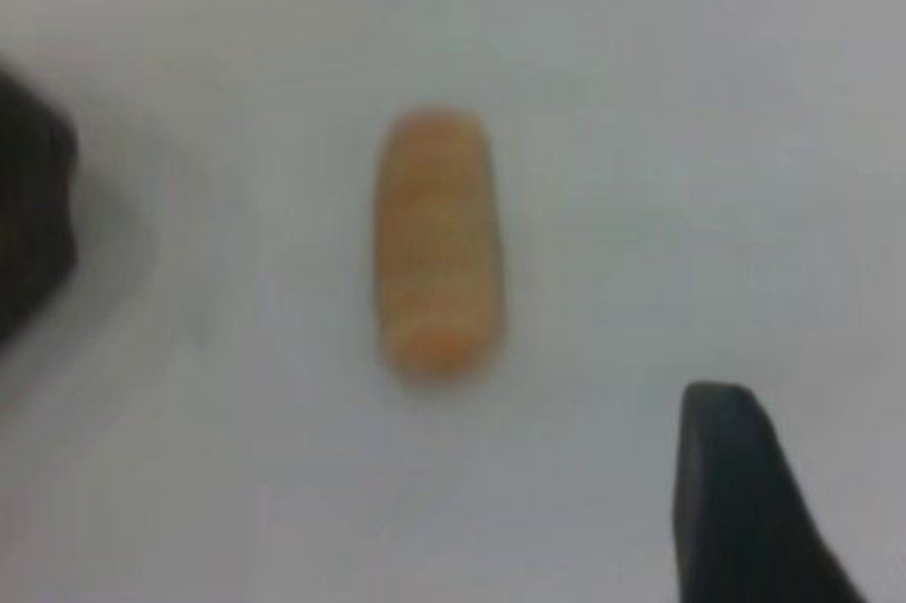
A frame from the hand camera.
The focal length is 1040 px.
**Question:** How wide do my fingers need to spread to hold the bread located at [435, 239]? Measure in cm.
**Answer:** 6.3

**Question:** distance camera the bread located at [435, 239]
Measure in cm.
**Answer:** 50.1

